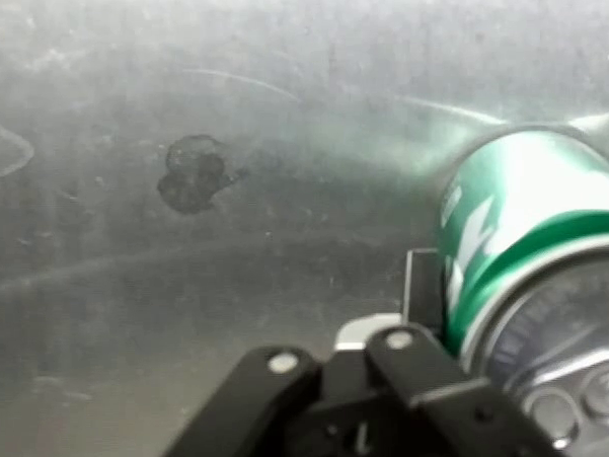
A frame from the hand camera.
Which is the more distant of the spot at pixel x=601, y=188 and the spot at pixel x=158, y=362?
The spot at pixel x=158, y=362, it's more distant.
Which is the more distant of the spot at pixel x=136, y=415 and the spot at pixel x=545, y=11?
The spot at pixel x=136, y=415, it's more distant.
Which is the more distant of the spot at pixel x=554, y=353 and the spot at pixel x=93, y=235?
The spot at pixel x=93, y=235, it's more distant.
Given 0.1 meters, is the spot at pixel x=0, y=27 nearer the camera than that? Write 1 for yes and 0 for no.
0
How far does the spot at pixel x=93, y=235 sit from the spot at pixel x=601, y=188 (m)?
The distance is about 0.145 meters.
What's the spatial distance between the spot at pixel x=545, y=11 and the spot at pixel x=554, y=353 (m)?
approx 0.108 meters
